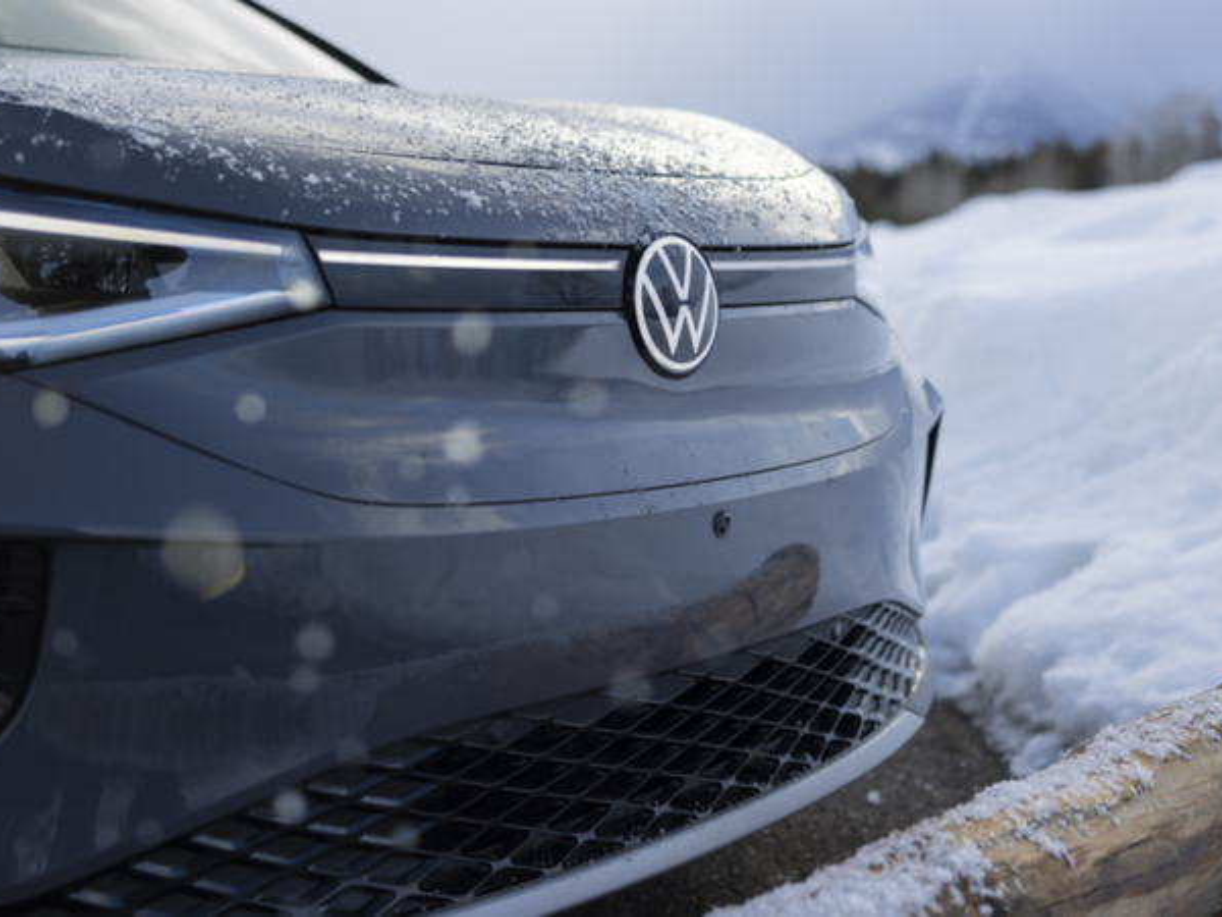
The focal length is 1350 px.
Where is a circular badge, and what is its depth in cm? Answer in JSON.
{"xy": [675, 306], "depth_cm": 136.8}
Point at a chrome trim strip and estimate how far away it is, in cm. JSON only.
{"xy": [459, 259], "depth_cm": 124.2}
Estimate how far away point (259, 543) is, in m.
1.101
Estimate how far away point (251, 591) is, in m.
1.103
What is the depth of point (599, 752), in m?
1.289
